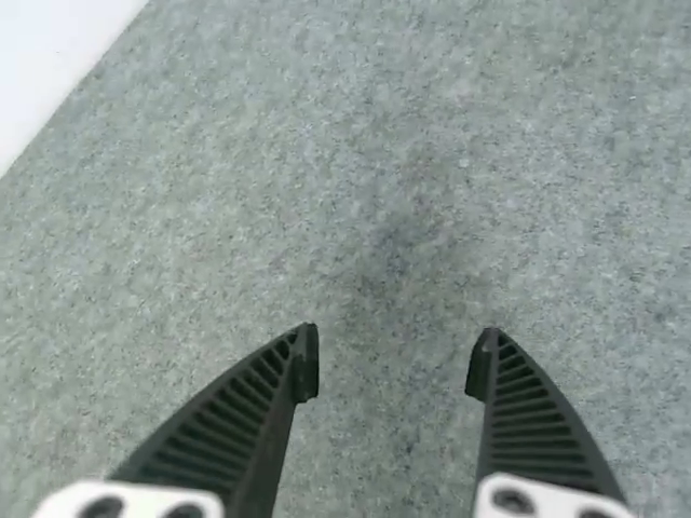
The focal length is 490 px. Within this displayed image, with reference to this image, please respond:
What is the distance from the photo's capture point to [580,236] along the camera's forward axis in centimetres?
23.0

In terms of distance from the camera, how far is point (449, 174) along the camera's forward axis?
26.1 cm

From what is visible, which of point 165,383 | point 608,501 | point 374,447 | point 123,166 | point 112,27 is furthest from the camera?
point 112,27

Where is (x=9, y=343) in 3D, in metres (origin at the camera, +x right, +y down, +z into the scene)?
(-0.214, 0.052, 0.300)

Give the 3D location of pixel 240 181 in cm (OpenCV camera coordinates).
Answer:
(-7.2, -4.8, 29.9)

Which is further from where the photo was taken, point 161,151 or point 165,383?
point 161,151

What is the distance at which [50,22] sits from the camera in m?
0.36

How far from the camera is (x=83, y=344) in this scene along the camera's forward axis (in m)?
0.28

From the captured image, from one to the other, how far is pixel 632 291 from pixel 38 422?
0.31 m

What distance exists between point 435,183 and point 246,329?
0.417 feet

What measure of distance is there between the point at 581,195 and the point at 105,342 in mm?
269

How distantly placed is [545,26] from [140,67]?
285 mm

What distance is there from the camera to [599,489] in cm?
7.7

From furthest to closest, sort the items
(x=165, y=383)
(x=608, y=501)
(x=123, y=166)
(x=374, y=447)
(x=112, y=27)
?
(x=112, y=27) → (x=123, y=166) → (x=165, y=383) → (x=374, y=447) → (x=608, y=501)

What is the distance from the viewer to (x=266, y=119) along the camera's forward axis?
12.31 inches

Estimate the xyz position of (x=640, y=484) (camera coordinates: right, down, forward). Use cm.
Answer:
(10.9, 8.7, 18.8)

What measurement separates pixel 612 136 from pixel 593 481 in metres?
0.21

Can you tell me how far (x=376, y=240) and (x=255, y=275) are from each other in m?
0.07

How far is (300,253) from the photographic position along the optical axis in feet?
0.88

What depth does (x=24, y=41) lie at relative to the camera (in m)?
0.35

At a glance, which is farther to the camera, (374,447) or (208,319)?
(208,319)

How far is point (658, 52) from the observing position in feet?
0.84

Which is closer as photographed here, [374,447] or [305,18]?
[374,447]
